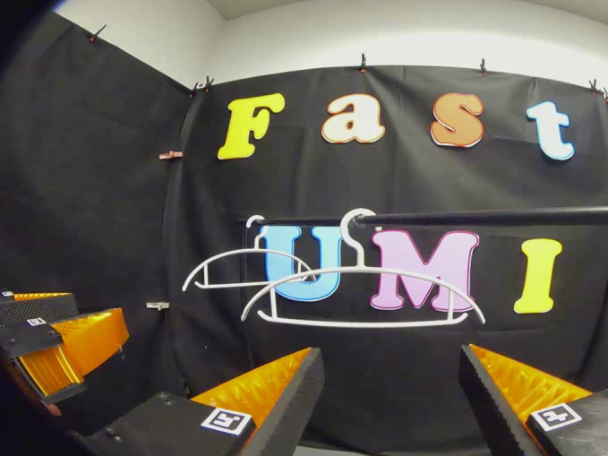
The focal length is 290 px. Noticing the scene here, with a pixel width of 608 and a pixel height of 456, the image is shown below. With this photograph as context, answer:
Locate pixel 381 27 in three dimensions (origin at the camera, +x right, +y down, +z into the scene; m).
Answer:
(0.304, -1.194, 1.122)

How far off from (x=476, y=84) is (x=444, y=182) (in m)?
0.569

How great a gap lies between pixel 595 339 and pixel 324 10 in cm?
236.8

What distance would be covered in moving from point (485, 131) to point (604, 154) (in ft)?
2.080

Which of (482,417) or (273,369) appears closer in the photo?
(482,417)

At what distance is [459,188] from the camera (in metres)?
0.907

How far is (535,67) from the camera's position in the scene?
2.854ft

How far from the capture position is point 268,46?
1.249 m

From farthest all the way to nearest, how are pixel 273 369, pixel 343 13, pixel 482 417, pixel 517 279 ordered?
pixel 343 13 → pixel 517 279 → pixel 273 369 → pixel 482 417

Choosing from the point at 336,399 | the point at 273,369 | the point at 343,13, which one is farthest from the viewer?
the point at 343,13

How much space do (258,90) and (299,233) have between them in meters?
0.761

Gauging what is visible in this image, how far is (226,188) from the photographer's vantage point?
1143 mm

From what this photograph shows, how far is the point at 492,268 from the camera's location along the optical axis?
0.831m

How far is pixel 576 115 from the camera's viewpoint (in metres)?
0.756

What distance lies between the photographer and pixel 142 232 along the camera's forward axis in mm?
1099

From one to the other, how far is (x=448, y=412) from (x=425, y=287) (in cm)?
65.7

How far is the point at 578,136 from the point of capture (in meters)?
0.750

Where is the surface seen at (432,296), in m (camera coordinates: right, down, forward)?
(0.430, 0.278, 0.896)

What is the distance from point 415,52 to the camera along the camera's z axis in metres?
1.058

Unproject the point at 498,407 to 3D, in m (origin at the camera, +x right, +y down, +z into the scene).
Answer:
(0.063, 0.076, 0.067)

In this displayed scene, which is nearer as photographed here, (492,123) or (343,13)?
(492,123)

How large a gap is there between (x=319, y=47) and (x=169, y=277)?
1392mm

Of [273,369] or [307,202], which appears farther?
[307,202]
